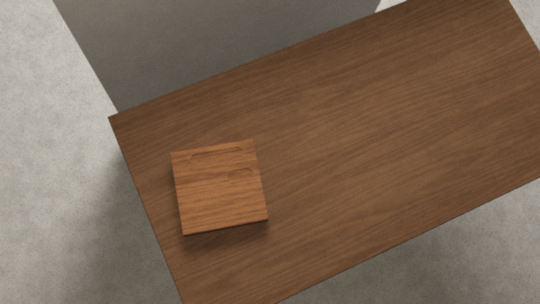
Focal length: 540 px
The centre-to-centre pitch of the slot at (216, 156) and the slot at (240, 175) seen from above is 6.5 centimetres.
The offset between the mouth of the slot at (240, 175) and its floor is 0.4 centimetres.
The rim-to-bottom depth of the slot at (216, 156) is 0.4 centimetres.
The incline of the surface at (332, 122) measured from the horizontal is 0 deg.
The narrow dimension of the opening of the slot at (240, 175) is 2.8 centimetres.
